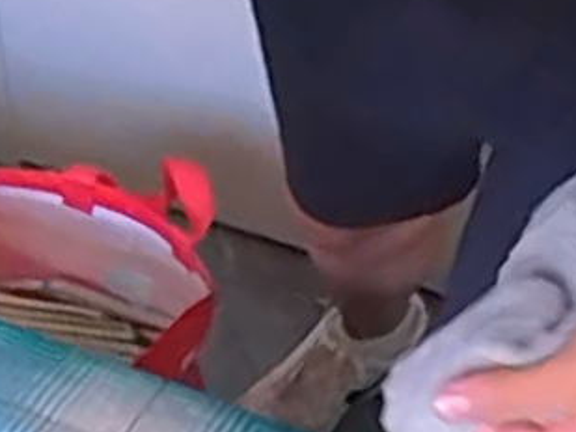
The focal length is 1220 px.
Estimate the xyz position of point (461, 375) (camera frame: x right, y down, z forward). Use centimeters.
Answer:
(6.8, 6.2, 47.7)

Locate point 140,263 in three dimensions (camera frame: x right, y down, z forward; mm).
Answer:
(-121, 39, 1004)

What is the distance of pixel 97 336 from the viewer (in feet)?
3.311

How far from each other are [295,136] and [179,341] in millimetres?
205

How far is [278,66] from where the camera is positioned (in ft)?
2.447

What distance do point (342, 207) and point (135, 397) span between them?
0.184m

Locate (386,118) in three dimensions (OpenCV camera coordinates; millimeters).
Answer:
(57, -56, 718)

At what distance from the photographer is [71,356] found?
2.517ft

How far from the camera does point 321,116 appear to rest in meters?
0.748

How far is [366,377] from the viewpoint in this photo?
1169mm

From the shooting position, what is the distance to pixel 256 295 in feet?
4.274

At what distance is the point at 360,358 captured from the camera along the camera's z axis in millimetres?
1167

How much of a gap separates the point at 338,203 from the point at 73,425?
0.734 feet

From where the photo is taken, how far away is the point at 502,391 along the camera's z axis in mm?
465

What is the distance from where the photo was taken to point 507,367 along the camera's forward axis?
0.467m
